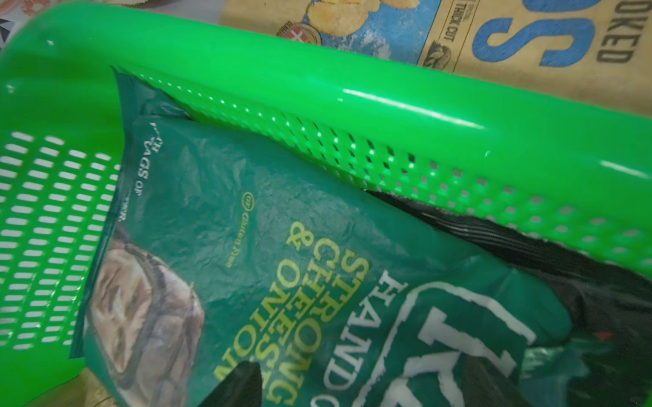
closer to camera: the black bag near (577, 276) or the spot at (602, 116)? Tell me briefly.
The spot at (602, 116), it seems.
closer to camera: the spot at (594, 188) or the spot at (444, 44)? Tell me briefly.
The spot at (594, 188), it seems.
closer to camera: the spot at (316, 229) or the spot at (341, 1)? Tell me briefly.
The spot at (316, 229), it seems.
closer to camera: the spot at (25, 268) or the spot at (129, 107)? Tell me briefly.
The spot at (129, 107), it seems.
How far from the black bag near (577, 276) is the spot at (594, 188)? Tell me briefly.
roughly 50 millimeters
